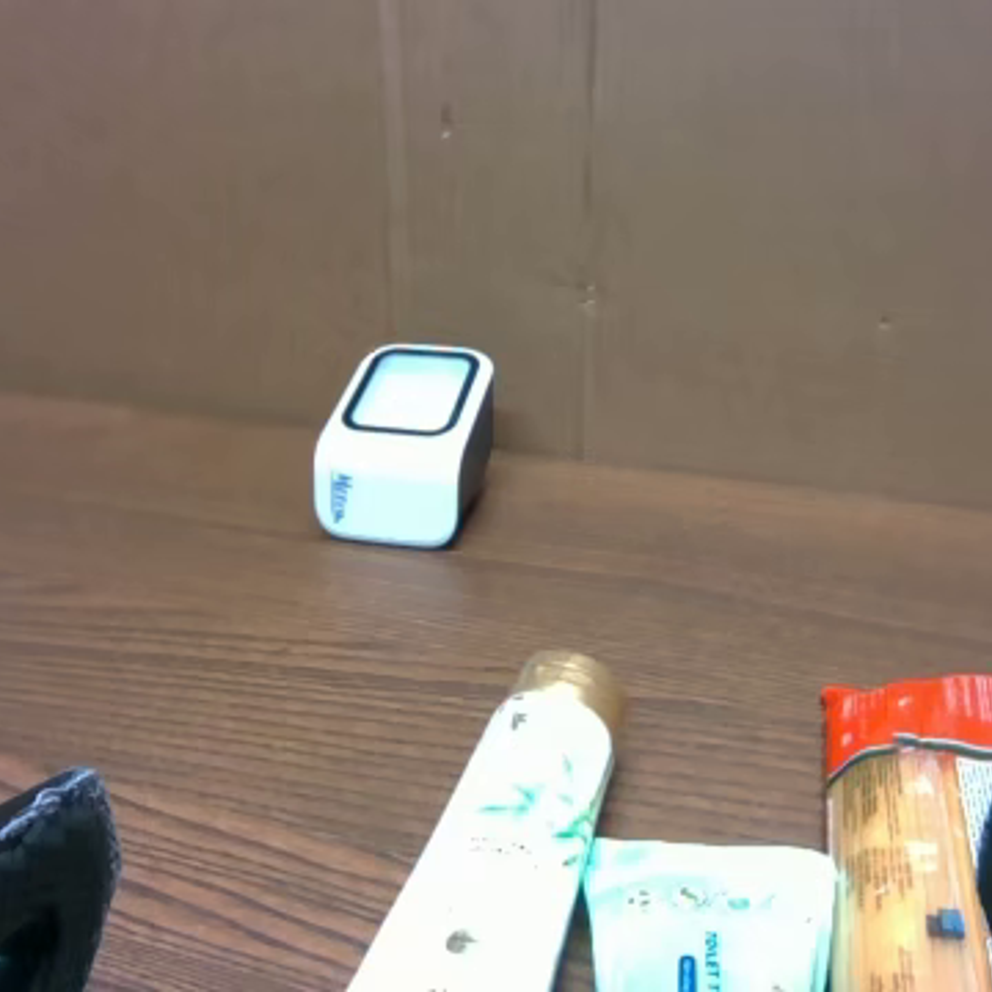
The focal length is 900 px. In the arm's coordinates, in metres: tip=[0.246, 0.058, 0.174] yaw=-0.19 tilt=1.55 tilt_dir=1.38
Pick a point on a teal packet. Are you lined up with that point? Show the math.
Teal packet: at (706, 913)
Spot straight below the gripper: below the image
Offset right in the image ≈ 0.050 m
Offset up in the image ≈ 0.118 m
Image right, in the arm's axes = (cos(yaw), sin(yaw)) = (cos(-0.19), sin(-0.19)) = (0.982, -0.189)
Image up, in the arm's axes = (-sin(yaw), cos(yaw)) = (0.189, 0.982)
Move = offset right × image right + offset up × image up = 0.050 × (0.982, -0.189) + 0.118 × (0.189, 0.982) = (0.071, 0.106) m
New position = tip + move = (0.246, 0.058) + (0.071, 0.106) = (0.317, 0.164) m
Length of the move = √(0.071² + 0.106²) = 0.128 m
Lined up (within 0.02 m)? 0.128 ≥ 0.02, so no
